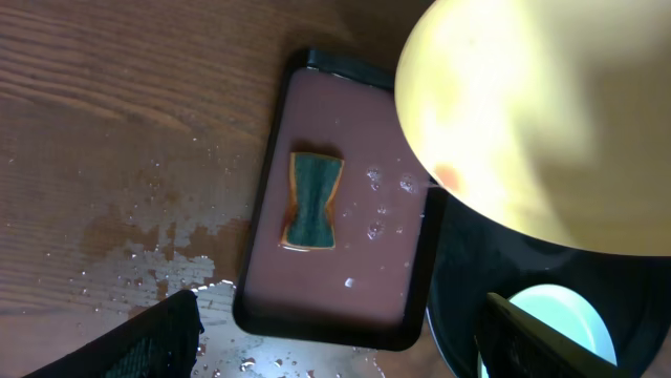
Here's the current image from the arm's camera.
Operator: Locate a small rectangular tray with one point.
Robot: (346,274)
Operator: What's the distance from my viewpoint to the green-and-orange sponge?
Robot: 33.1 cm.
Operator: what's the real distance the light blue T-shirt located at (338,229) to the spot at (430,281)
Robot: Not in this picture.
